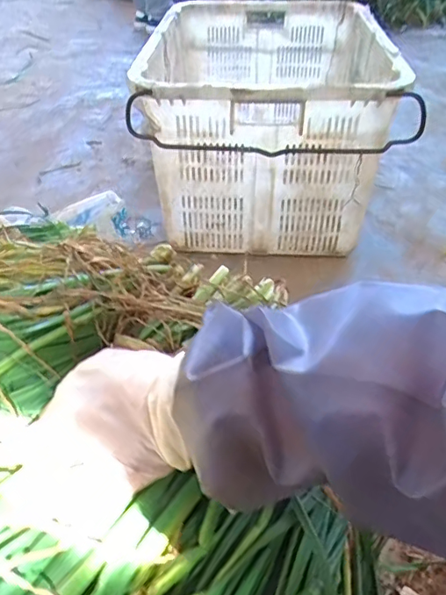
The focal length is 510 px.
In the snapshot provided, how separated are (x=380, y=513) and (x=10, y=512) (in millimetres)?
197

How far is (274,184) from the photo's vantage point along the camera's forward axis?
3.017ft

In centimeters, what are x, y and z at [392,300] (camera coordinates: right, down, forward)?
(8.4, 0.1, 25.6)

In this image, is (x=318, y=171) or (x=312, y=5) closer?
(x=318, y=171)

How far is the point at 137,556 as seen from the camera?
0.944 ft

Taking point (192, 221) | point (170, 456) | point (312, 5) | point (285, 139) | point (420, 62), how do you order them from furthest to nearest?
point (420, 62) > point (312, 5) > point (192, 221) > point (285, 139) > point (170, 456)

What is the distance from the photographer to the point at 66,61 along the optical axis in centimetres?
199.7

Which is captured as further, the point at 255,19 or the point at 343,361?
the point at 255,19

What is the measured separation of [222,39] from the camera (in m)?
1.28

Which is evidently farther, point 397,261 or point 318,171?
point 397,261

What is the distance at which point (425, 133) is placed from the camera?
1.54 m

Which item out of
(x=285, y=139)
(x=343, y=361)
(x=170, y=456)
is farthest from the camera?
(x=285, y=139)

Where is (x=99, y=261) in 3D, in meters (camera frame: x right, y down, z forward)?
(-0.099, -0.029, 0.410)

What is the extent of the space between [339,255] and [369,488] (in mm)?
827

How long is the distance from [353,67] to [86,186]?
0.68 metres

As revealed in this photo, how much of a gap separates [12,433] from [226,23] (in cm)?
119.2

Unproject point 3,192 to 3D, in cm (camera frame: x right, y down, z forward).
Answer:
(-59.0, -28.3, 136.3)

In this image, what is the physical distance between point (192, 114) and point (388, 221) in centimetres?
54.1

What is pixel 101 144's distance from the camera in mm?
1440

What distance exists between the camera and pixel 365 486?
0.24m

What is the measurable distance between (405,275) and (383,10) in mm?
1564

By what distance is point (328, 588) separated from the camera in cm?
31.2

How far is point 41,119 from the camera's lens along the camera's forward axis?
5.191 ft
